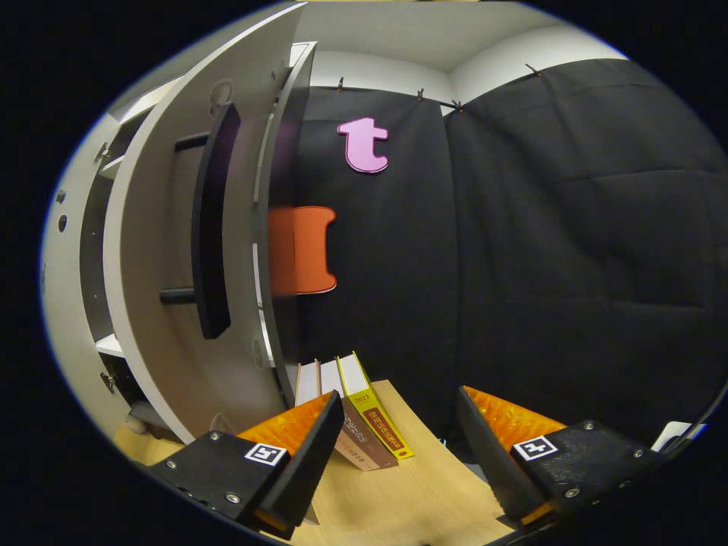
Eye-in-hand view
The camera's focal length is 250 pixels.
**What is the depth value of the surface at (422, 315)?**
83 cm

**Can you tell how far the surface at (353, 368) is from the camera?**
44 cm

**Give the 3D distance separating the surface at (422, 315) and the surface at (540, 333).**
42 cm

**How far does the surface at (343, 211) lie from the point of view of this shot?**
82 cm

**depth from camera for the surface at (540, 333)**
56 cm

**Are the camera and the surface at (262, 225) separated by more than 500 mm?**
no

